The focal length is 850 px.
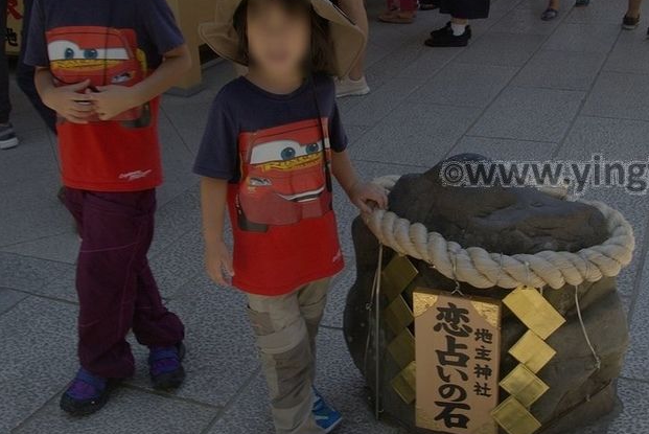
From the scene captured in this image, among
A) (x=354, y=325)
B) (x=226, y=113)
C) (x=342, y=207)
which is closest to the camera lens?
(x=226, y=113)

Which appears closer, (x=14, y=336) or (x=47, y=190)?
(x=14, y=336)

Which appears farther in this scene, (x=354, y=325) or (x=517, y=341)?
(x=354, y=325)

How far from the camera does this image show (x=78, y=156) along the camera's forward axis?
2344 millimetres

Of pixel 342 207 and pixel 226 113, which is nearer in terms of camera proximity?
pixel 226 113

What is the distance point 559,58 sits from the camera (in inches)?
226

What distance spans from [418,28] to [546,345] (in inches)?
202

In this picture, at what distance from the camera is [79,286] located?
2.41m

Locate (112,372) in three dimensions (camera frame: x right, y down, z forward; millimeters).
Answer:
(-621, 454, 2534)

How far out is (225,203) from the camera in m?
2.07

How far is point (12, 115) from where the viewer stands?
199 inches

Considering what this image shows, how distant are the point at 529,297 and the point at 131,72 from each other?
1.22m

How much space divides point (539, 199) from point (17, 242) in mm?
2287

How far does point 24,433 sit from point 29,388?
22 cm

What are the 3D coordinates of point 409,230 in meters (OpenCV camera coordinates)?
(0.21, 0.03, 2.11)

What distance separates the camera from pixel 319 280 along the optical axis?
2130mm

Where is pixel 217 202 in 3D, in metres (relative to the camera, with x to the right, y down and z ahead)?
(-0.25, -0.04, 2.02)

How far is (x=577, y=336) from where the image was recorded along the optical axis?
2113mm

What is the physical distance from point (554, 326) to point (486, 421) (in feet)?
1.05

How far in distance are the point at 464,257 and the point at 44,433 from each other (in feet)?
4.25

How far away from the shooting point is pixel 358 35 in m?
2.04

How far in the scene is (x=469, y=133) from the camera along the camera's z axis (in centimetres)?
448

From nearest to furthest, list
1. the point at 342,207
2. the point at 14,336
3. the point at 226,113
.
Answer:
the point at 226,113 → the point at 14,336 → the point at 342,207
